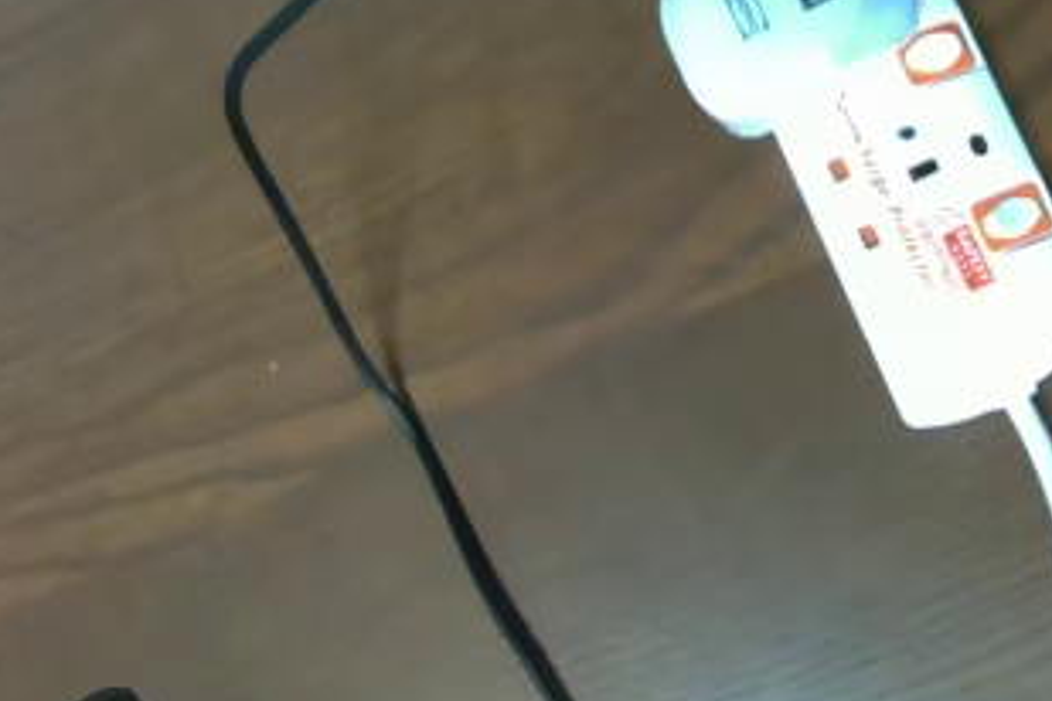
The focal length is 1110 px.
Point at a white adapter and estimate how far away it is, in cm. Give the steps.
Location: (829, 59)
Edge pixels: (782, 143), (980, 44)
Apparent span = sqrt((980 - 782)^2 + (143 - 44)^2) = 221 px
Real span: about 6.5 cm
Depth = focal length * real span / apparent span = 1110 * 6.5 / 221 = 32.6 cm
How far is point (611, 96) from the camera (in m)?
0.372
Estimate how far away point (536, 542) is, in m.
0.371
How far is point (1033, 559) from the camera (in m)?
0.332
